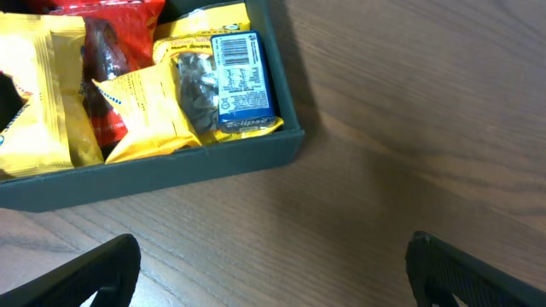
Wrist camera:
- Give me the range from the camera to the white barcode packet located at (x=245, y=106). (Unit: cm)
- Somewhere near 18.9 cm.
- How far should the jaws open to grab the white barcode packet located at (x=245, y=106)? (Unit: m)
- About 0.035 m across.
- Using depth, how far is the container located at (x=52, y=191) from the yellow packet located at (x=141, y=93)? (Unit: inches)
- It comes to 3.2 in.
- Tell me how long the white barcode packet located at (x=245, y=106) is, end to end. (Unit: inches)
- It measures roughly 3.0 in.
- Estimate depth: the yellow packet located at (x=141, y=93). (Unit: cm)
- About 17.8 cm.
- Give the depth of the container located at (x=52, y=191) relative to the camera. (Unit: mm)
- I'd say 170 mm.
